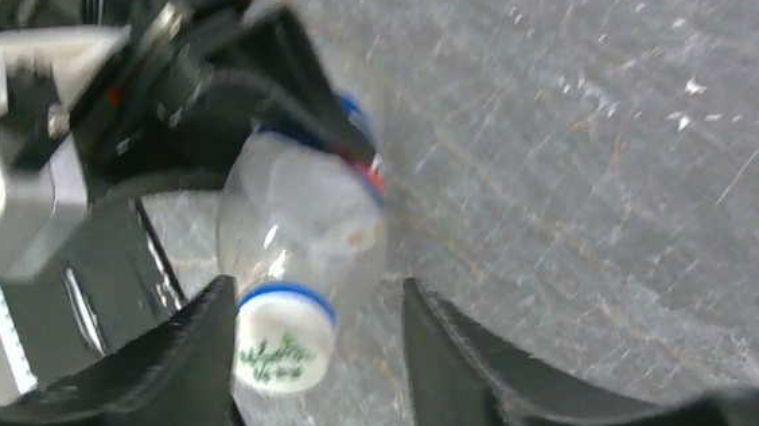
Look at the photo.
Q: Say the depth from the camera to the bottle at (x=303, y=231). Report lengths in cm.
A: 20.0 cm
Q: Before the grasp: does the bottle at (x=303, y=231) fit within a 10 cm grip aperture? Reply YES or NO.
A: YES
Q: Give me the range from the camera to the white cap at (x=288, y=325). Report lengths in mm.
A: 161 mm
